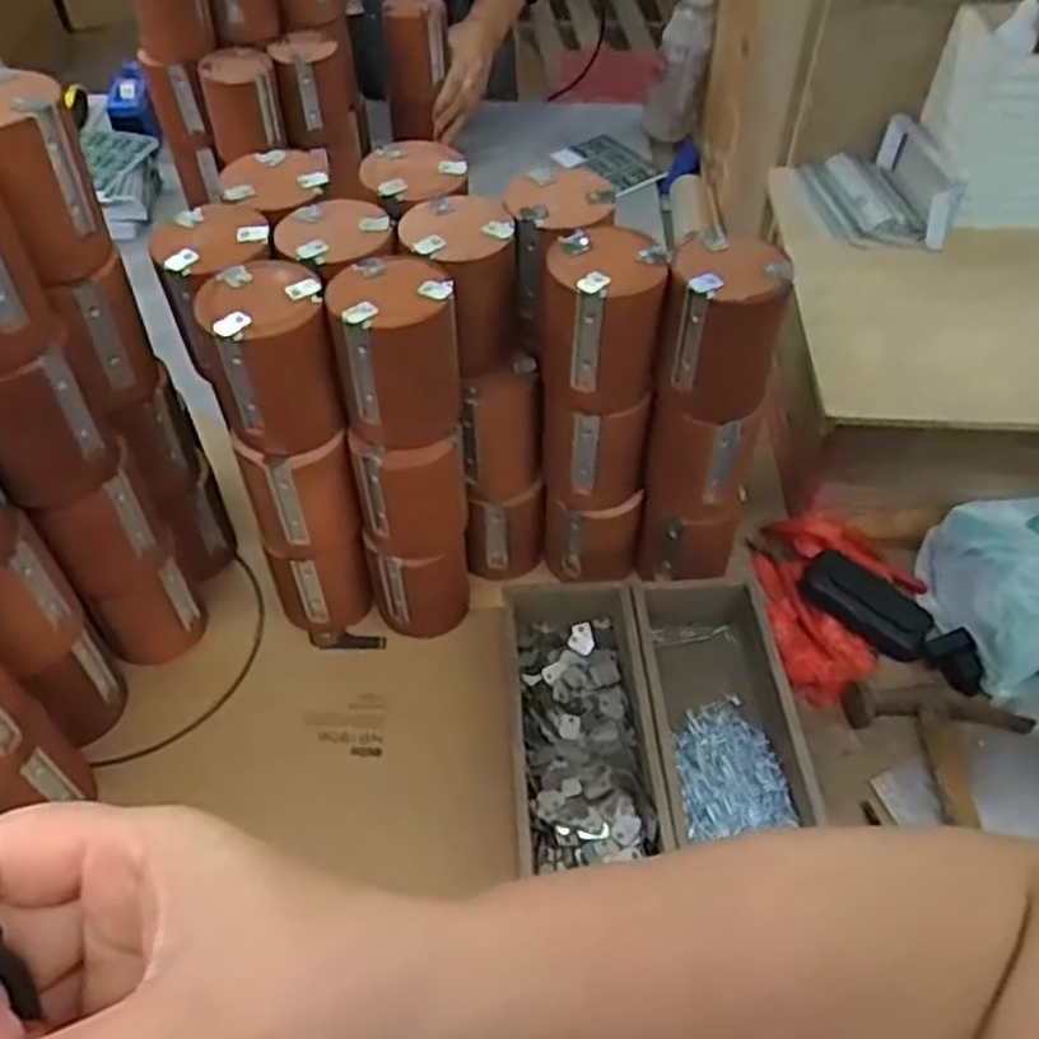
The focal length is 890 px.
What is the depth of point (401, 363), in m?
0.552
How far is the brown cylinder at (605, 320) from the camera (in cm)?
62.4
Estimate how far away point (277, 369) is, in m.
0.547
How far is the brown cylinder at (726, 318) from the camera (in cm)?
61.9
